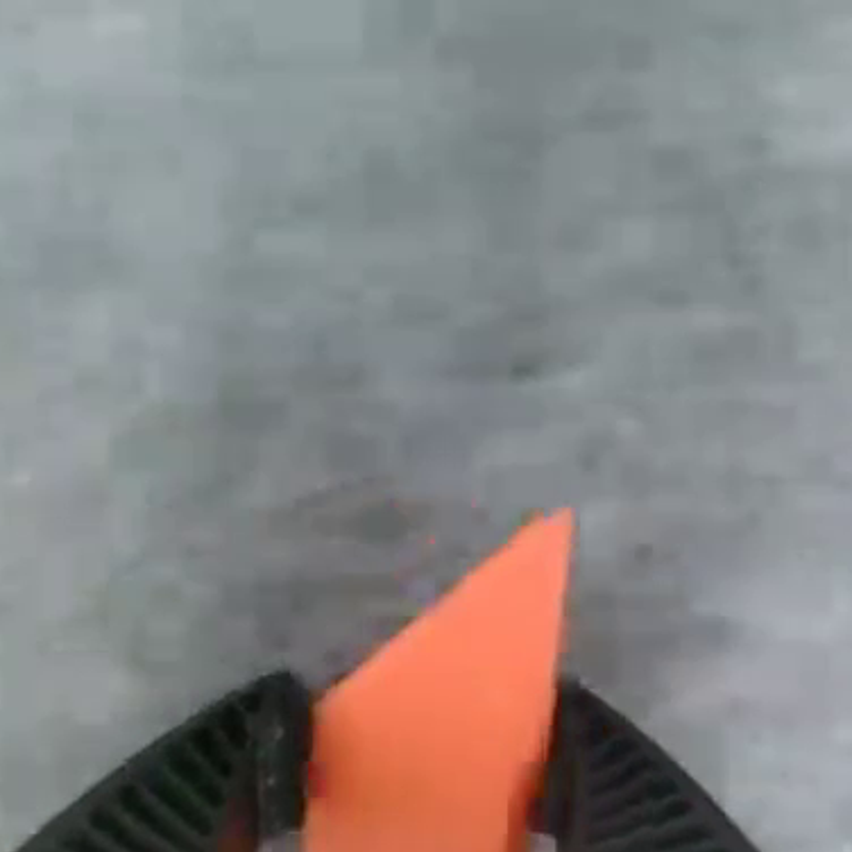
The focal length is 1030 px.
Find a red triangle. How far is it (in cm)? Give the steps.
Pixel: (431, 742)
Edge pixels: (318, 783), (525, 807)
Apparent size = √((525 − 318)² + (807 − 783)²) = 208 px
True size ≈ 2.4 cm
Distance = focal length × true size / apparent size = 1030 × 2.4 / 208 = 11.9 cm
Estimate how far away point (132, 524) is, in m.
0.117
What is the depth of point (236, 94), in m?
0.108
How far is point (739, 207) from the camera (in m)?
0.117
